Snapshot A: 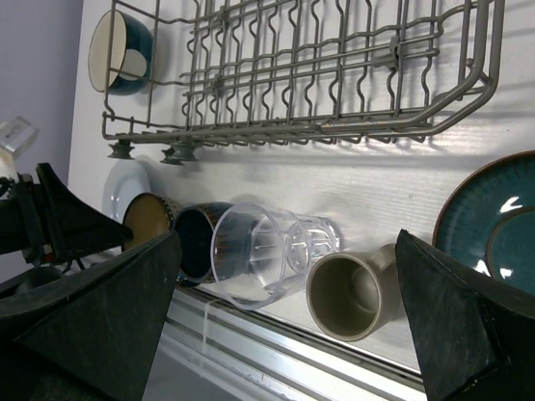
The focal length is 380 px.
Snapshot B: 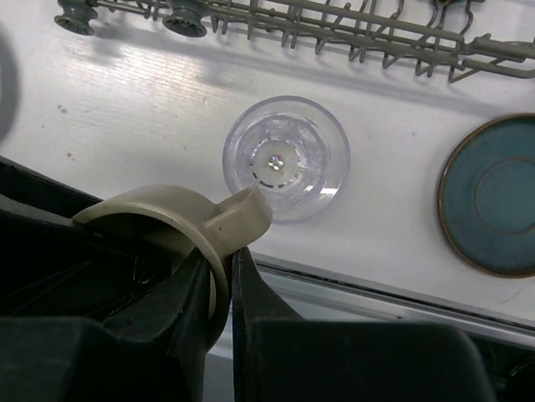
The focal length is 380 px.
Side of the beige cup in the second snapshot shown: left.
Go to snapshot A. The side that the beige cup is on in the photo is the right.
